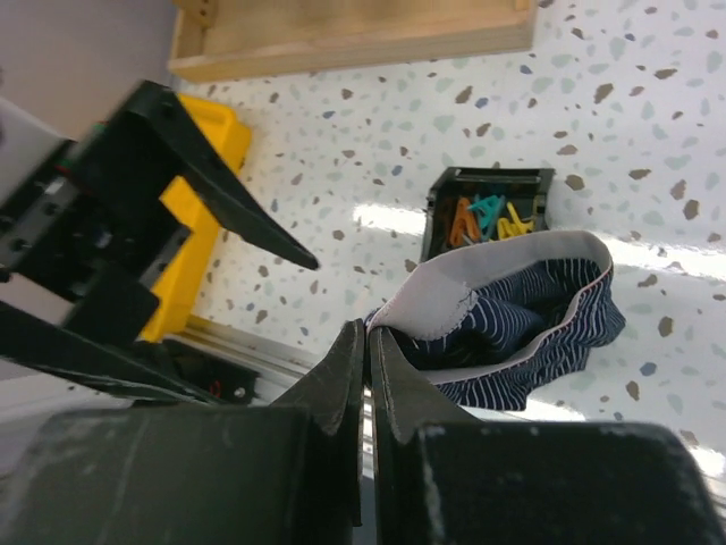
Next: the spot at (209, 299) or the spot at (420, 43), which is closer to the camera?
The spot at (420, 43)
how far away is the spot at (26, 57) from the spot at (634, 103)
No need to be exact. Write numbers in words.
Eight hundred thirty-two millimetres
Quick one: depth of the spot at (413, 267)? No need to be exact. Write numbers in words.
Five hundred sixty-six millimetres
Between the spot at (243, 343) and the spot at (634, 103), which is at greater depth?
The spot at (243, 343)
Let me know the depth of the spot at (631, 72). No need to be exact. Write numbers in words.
Four hundred seventy-six millimetres
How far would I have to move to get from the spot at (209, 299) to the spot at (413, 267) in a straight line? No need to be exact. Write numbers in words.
Three hundred forty-nine millimetres
